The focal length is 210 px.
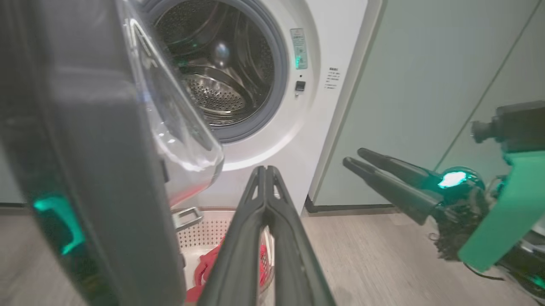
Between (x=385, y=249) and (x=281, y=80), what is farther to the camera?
(x=385, y=249)

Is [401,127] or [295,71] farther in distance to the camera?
[401,127]

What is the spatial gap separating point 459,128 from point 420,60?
0.31 metres

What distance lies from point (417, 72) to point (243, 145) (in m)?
0.46

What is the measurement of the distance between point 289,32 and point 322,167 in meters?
0.39

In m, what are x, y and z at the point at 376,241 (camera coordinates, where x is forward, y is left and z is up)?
(0.729, -0.369, -0.329)

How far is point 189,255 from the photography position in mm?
592

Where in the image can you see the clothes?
(204,268)

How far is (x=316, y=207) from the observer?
748mm

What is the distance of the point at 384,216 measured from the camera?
0.84 metres

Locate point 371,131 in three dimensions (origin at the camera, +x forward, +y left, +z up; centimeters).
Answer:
(56.9, -27.2, 4.4)

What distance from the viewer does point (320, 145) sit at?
1.852ft

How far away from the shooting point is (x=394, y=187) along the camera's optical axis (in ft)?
0.56

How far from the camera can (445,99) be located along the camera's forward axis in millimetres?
546

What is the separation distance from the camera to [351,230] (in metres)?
0.76

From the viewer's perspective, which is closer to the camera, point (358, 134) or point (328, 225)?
point (358, 134)

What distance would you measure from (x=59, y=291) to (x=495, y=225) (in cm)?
81.1

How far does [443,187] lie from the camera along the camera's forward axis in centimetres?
19.1
